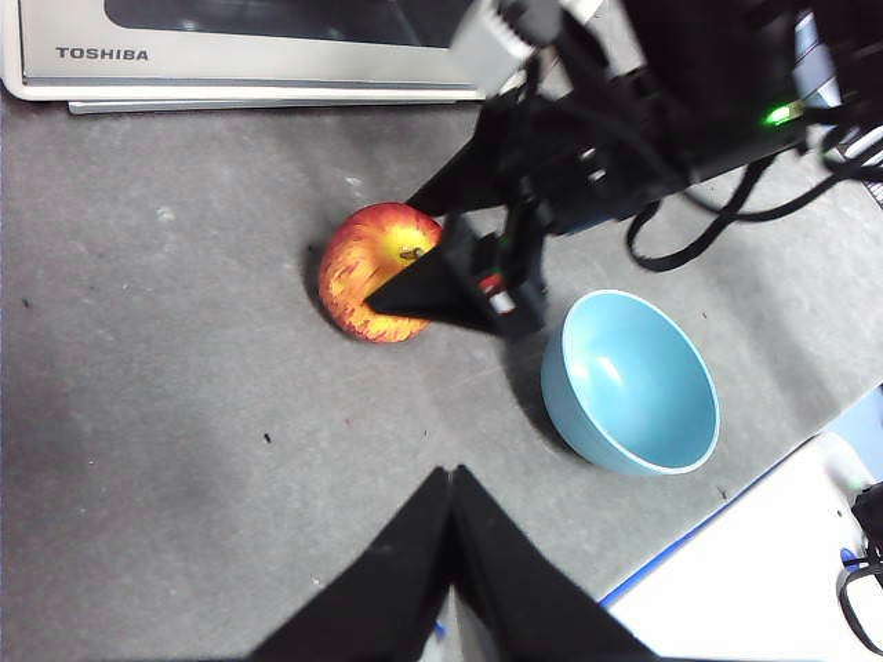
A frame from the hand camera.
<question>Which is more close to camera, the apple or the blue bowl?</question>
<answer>The apple</answer>
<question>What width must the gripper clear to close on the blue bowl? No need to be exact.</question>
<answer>116 mm</answer>
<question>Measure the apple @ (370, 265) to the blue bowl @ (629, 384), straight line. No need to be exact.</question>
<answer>217 mm</answer>
